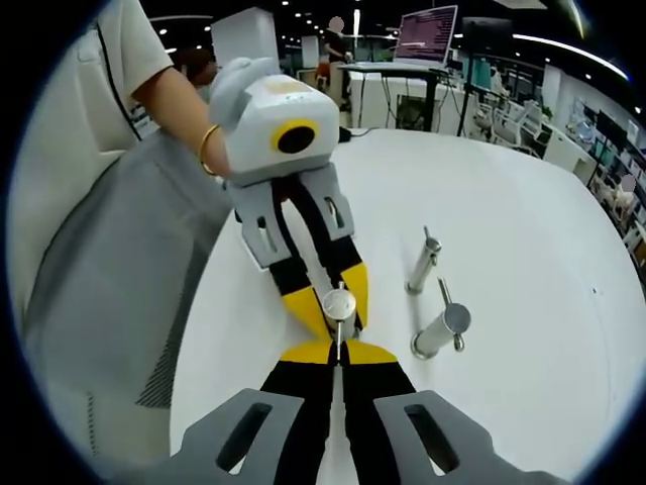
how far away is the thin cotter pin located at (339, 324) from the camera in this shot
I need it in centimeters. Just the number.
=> 11.5
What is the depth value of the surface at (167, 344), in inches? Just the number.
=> 6.5
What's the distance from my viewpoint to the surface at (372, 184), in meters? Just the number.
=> 0.301
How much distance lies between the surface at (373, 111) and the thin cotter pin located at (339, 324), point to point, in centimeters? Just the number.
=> 204.3
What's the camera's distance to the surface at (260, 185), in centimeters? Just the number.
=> 13.9
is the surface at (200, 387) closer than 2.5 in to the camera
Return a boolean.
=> false
